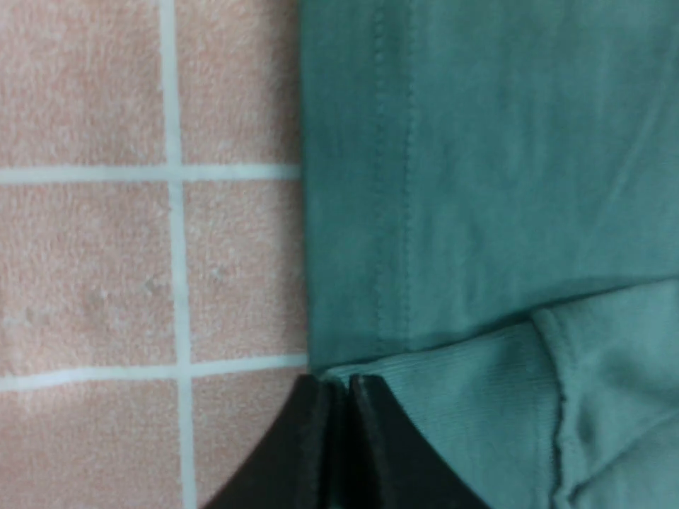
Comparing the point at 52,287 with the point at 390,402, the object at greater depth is the point at 52,287.
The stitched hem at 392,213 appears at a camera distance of 13.0 cm.
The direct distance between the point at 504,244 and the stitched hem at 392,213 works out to 2.5 cm.
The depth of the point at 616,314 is 14.0 cm.
